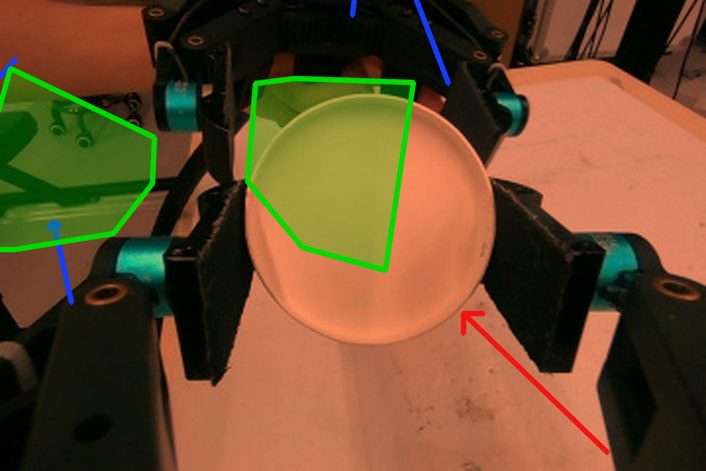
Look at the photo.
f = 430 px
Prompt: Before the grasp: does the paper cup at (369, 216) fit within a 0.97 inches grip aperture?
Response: No

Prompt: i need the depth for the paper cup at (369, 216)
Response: 4 inches

